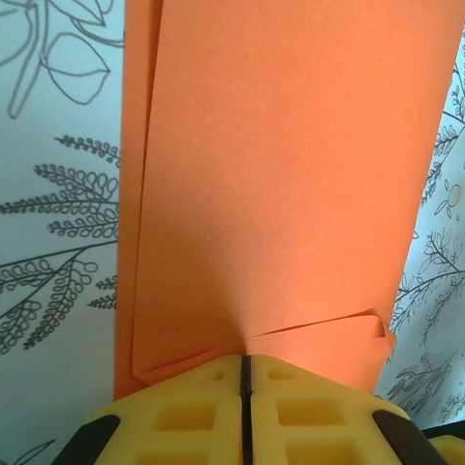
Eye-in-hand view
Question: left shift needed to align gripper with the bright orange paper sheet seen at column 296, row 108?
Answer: no

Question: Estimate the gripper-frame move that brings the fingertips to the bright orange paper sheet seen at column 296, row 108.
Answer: 1.1 cm right, 6.0 cm up and 1.7 cm forward

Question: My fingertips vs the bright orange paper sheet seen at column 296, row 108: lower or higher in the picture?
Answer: lower

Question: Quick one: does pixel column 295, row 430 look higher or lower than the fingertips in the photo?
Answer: lower

